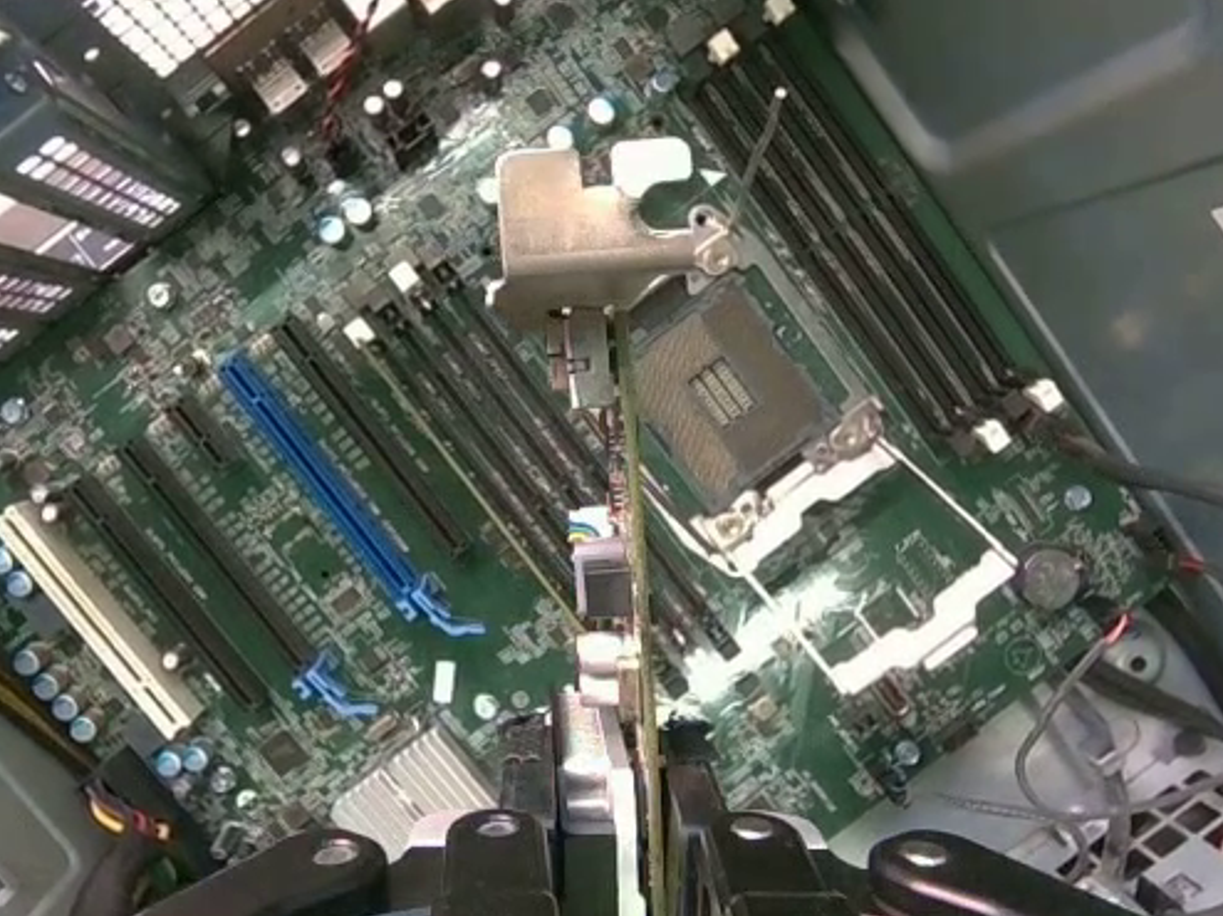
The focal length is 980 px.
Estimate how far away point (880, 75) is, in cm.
29.7
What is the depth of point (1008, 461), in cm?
31.5
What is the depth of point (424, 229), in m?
0.301
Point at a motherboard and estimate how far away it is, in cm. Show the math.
Pixel: (278, 503)
Edge pixels: (174, 789), (908, 169)
Size in pixels = sqrt((908 - 174)^2 + (789 - 169)^2) = 961 px
Physical size: about 30.4 cm
Distance = focal length * physical size / size in pixels = 980 * 30.4 / 961 = 31.0 cm
